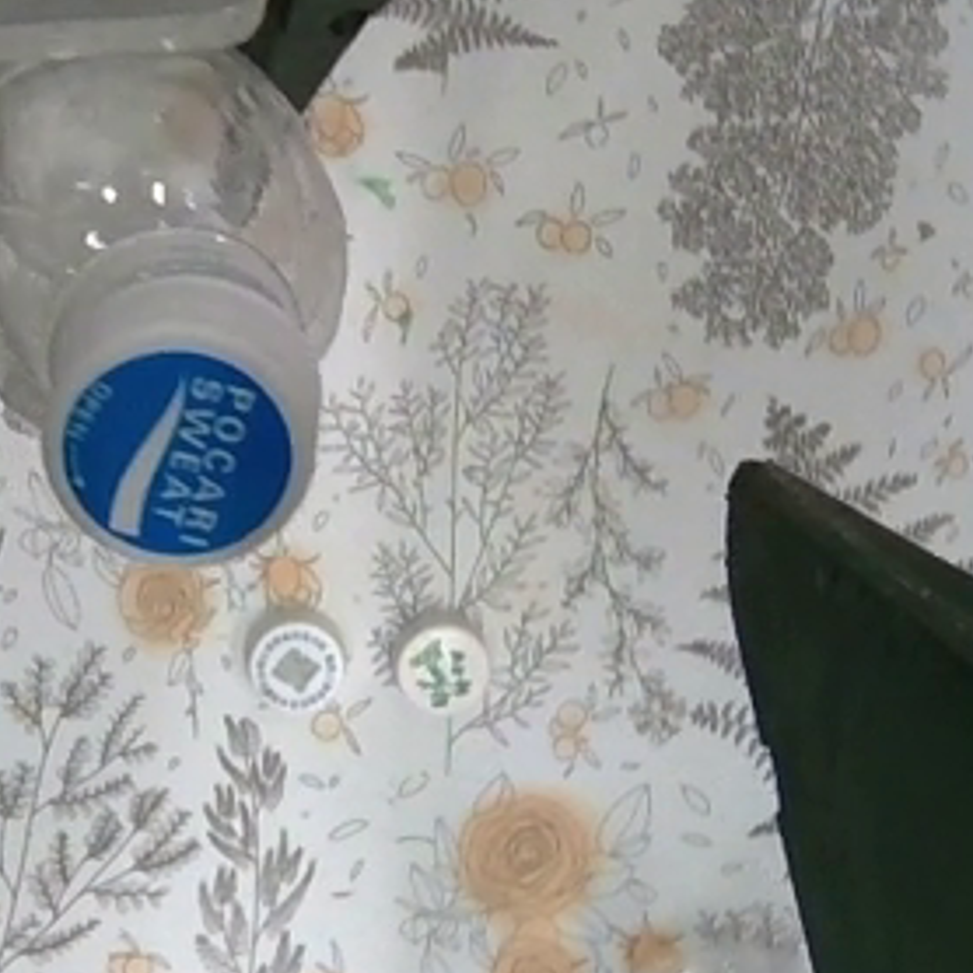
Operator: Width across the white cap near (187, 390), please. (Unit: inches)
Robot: 1.1 inches
